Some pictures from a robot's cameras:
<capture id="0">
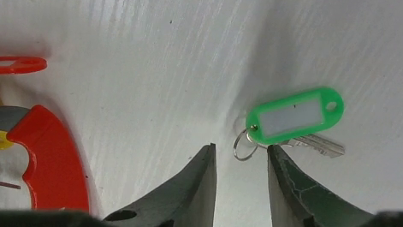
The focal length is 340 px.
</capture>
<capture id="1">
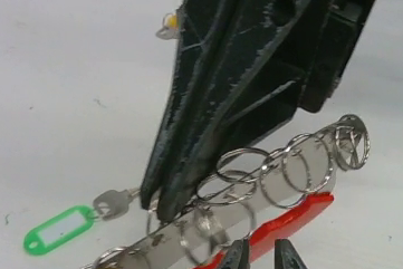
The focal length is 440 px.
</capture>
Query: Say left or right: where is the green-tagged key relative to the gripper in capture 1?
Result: left
